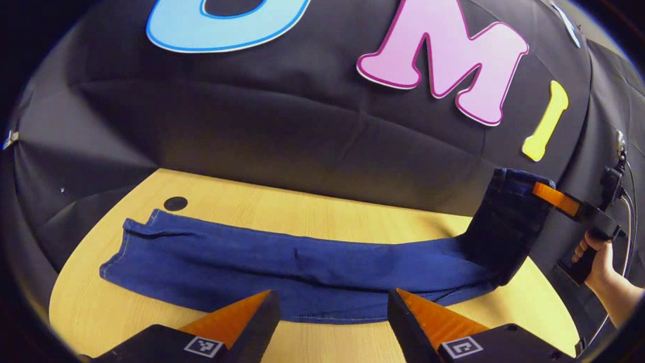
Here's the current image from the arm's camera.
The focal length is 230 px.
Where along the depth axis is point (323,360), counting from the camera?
In camera coordinates, point (323,360) has a depth of 19.0 centimeters.
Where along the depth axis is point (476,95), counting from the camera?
In camera coordinates, point (476,95) has a depth of 32.1 centimeters.
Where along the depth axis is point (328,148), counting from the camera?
In camera coordinates, point (328,148) has a depth of 42.6 centimeters.
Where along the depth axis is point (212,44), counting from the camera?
In camera coordinates, point (212,44) has a depth of 25.2 centimeters.
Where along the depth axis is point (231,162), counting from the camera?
In camera coordinates, point (231,162) has a depth of 46.2 centimeters.
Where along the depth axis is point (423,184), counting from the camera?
In camera coordinates, point (423,184) has a depth of 49.5 centimeters.
